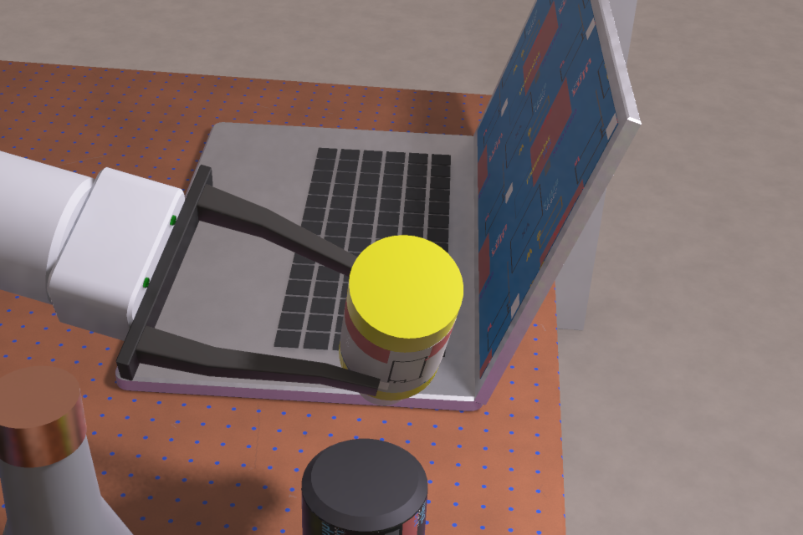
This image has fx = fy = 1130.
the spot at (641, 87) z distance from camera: 292.7 centimeters.
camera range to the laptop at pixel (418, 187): 89.9 centimeters.
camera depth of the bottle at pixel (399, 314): 47.2 centimeters.
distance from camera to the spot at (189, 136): 97.8 centimeters.
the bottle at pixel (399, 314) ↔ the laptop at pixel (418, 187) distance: 43.5 centimeters.
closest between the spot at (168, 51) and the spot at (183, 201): The spot at (183, 201).
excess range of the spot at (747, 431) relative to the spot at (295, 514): 124.3 centimeters.
